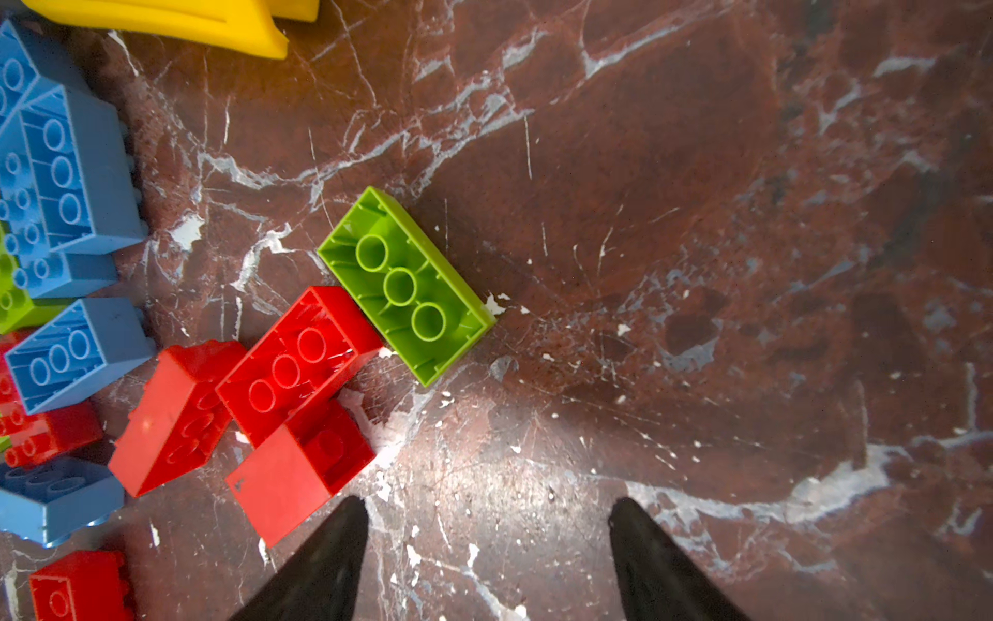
How far should the end effector advance along its axis to be level with the yellow container seen at (x=232, y=24)? Roughly is fine. Write numbers in words.

eighty-eight millimetres

Give the along-axis distance from the fingertip plane to the red lego seen at (x=177, y=423). Roughly is fine. Write numbers in words.

forty-eight millimetres

The yellow container seen at (x=232, y=24) is on the left or the right of the end effector?

left

